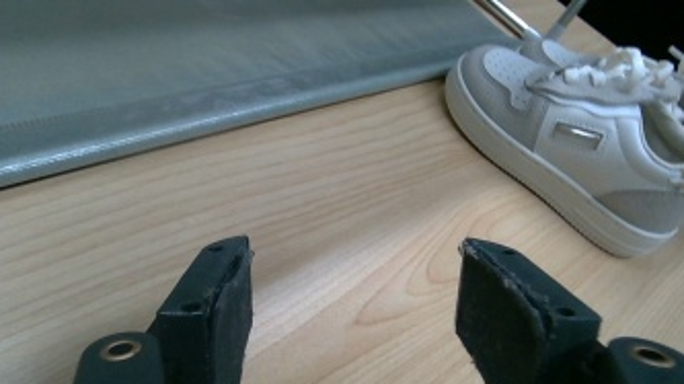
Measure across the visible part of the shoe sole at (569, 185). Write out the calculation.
True size ≈ 15.1 cm
Endpoints: (446, 88), (651, 250)
Apparent size = √((651 - 446)² + (250 - 88)²) = 261 px
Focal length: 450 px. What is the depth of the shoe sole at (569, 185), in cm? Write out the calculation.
Distance = focal length × true size / apparent size = 450 × 15.1 / 261 = 26.0 cm
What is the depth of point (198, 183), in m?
0.19
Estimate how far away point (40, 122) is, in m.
0.18
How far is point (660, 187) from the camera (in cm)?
22.3
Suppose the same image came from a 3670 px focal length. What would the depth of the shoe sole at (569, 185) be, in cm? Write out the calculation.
Distance = focal length × true size / apparent size = 3670 × 15.1 / 261 = 212.3 cm
